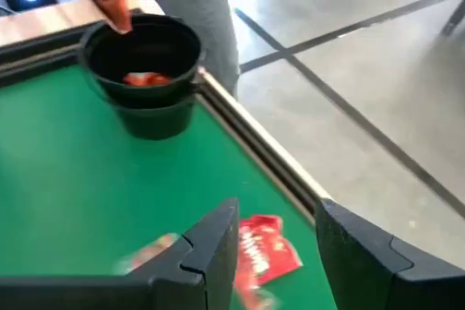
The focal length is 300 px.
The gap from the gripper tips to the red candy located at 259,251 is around 10.1 inches.
